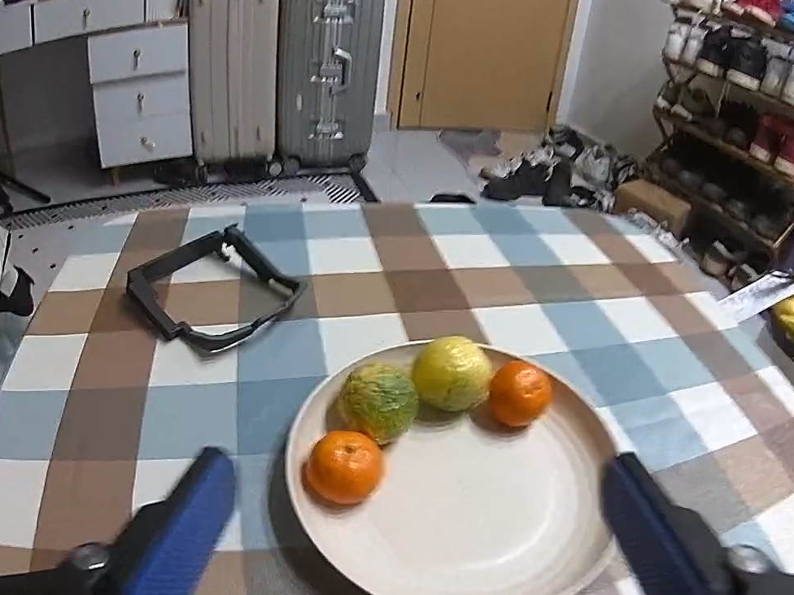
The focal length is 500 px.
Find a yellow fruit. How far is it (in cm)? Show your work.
Pixel: (453, 371)
Endpoints: (412, 363), (489, 387)
Apparent size = sqrt((489 - 412)^2 + (387 - 363)^2) = 81 px
Physical size ≈ 5.8 cm
Depth = focal length * physical size / apparent size = 500 * 5.8 / 81 = 35.8 cm
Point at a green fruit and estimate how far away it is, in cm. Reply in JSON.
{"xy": [377, 402], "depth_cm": 32.1}
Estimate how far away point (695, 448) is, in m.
0.377
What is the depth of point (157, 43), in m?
1.474
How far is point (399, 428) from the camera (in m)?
0.326
